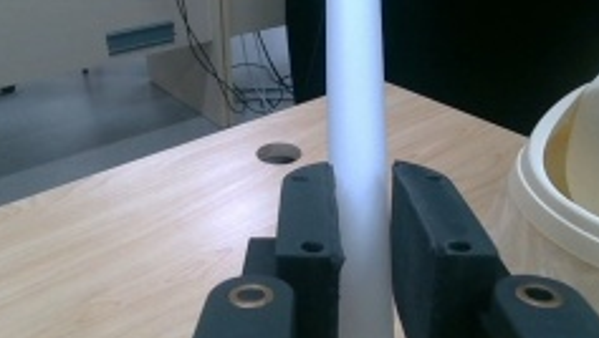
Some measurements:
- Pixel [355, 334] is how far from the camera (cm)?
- 9.3 cm
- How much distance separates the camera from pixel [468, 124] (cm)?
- 66.7 cm
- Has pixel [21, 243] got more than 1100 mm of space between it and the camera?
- no
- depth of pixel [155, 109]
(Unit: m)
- 2.054 m
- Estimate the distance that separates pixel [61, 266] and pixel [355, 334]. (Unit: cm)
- 40.4 cm
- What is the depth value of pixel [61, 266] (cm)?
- 44.1 cm
